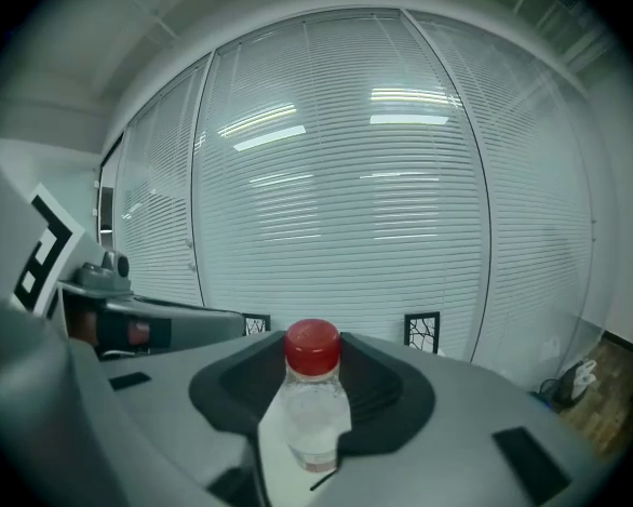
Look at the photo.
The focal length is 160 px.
How far are the spot at pixel (224, 122) and the spot at pixel (215, 268) from each other (centimetres)? Leave out the unit. 59.2
What is the Euclidean distance between the spot at pixel (205, 162) and the spot at pixel (358, 231) (centimetres)? Leave out the unit. 64.8
Quick check: how far is the spot at pixel (439, 189) from the spot at pixel (411, 351) (centimetres)? Leave out the unit. 53.2
What's the depth to the spot at pixel (205, 162) (centimetres)? Leave out the unit. 54.0
how far away is the spot at pixel (358, 231) from the camera in this shot
Answer in centimetres. Leave out the unit. 47.1
Let me know the depth of the spot at pixel (215, 268). Answer in centimetres. Leave out the unit. 57.1
